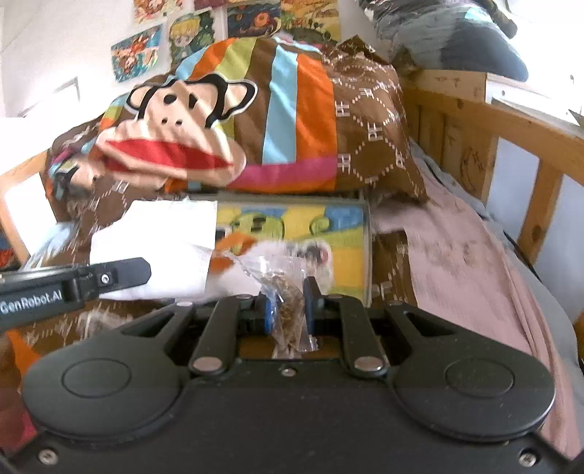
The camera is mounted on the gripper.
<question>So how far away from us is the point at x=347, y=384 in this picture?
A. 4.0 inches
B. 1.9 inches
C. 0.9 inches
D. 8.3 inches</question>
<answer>B</answer>
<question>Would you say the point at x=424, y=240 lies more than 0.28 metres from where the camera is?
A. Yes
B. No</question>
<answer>A</answer>
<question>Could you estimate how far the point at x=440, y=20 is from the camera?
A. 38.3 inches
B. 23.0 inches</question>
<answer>B</answer>
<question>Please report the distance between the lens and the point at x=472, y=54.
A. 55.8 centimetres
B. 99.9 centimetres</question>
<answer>A</answer>
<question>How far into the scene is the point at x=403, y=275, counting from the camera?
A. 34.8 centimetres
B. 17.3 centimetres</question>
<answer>A</answer>
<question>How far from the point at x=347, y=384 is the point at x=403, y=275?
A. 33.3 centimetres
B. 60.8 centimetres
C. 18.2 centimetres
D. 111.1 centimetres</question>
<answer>A</answer>
